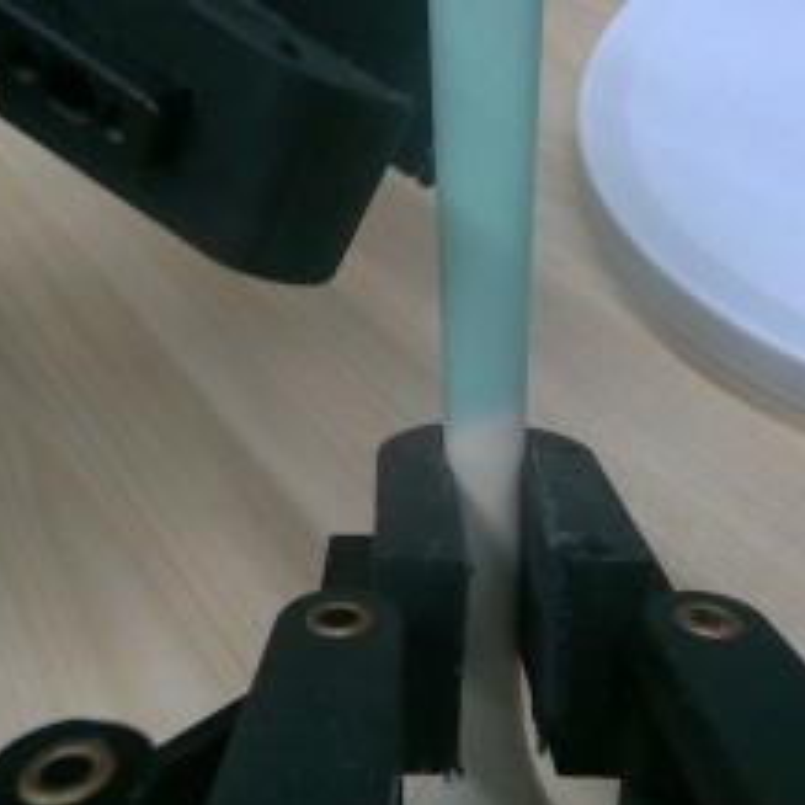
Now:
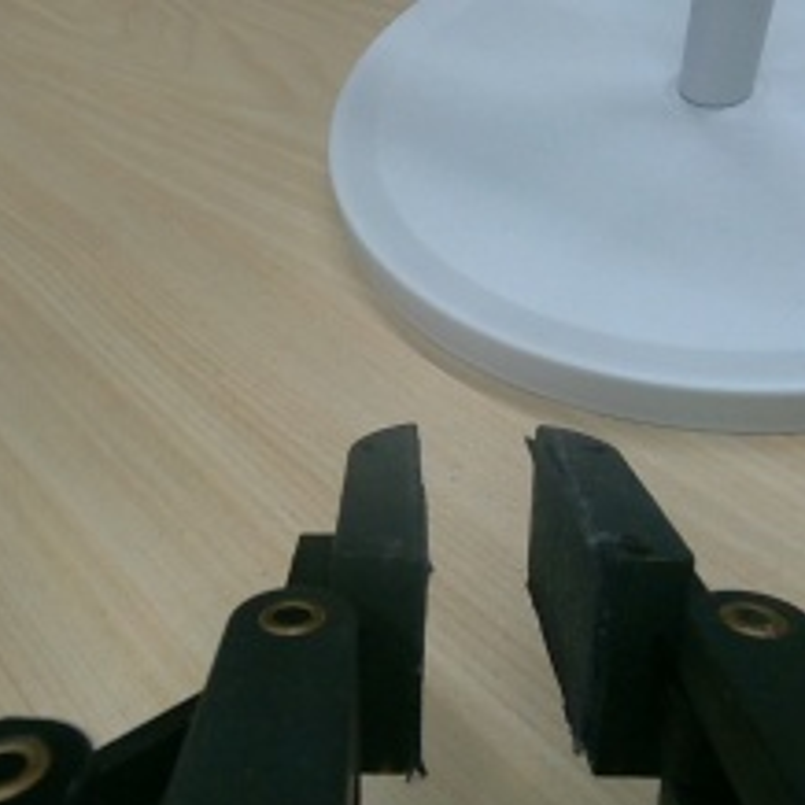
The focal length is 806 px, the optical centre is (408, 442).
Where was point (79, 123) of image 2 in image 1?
hidden
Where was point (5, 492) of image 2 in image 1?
[237, 482]
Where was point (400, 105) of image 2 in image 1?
[653, 87]
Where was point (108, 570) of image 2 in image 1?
hidden
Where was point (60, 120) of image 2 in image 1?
hidden
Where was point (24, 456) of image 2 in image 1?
[254, 443]
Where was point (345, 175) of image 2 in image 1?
[598, 162]
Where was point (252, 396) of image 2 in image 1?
hidden
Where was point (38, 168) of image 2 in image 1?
hidden
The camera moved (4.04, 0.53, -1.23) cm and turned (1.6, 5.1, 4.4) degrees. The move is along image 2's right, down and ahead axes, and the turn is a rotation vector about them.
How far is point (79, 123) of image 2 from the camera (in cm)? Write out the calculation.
Same point in image 1: hidden, so can't triangulate
Depth ~ 27.3 cm
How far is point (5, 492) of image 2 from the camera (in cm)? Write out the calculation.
Same point in image 1: (237, 482)
Lens distortion: small
With the camera's turn undone = (237, 482) rotated by (-1.6, -5.1, -4.4) degrees = (165, 522)
Disparity in x = 165 - 5 = 160 px
Pixels from centre = 165 - 408 = -243 px
Depth = (focal length * move right - pixels from centre * move ahead) / disparity = (806 * 4.04 - (-243) * (-1.23)) / 160 = (3256.24 - 298.89) / 160 = 2957.35 / 160 = 18.5 cm
